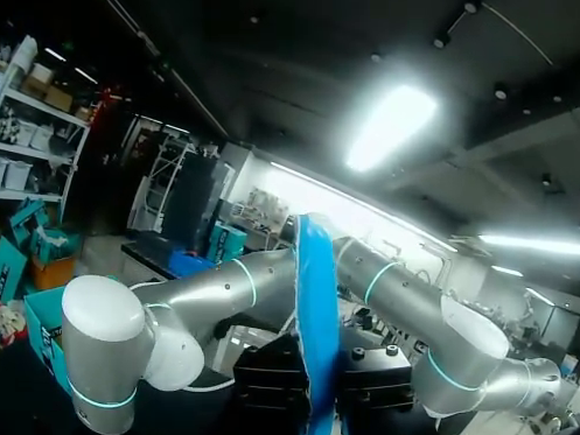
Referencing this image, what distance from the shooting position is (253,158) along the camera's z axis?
578.7 cm

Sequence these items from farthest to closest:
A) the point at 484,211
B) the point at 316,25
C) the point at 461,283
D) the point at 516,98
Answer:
the point at 461,283 → the point at 484,211 → the point at 316,25 → the point at 516,98

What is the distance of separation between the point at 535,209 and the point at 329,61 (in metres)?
3.33

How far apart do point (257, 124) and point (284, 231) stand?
8.300ft

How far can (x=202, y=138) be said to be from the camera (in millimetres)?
5042

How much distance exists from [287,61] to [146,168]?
2.69 m

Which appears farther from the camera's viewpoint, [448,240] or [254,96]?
[448,240]

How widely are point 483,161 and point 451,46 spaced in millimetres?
1491

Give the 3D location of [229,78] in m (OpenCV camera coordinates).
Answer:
(-1.080, -2.299, 3.557)

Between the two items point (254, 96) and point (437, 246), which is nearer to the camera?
point (254, 96)

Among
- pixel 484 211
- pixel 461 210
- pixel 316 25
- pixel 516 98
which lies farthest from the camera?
pixel 461 210

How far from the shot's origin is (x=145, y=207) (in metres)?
3.42

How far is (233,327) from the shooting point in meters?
1.29

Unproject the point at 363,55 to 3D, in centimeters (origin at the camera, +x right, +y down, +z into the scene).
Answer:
(62.2, -155.3, 188.8)

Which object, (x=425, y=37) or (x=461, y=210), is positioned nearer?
(x=425, y=37)

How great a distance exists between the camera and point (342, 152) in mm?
4525

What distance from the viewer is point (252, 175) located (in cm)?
578.5

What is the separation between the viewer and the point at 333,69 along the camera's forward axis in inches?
89.66

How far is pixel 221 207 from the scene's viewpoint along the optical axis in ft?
6.47

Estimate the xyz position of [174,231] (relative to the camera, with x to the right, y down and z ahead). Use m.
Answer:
(-0.887, 0.092, 1.737)

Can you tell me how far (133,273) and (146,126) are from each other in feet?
10.57

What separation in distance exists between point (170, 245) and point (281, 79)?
272.1cm

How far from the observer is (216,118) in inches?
170.13
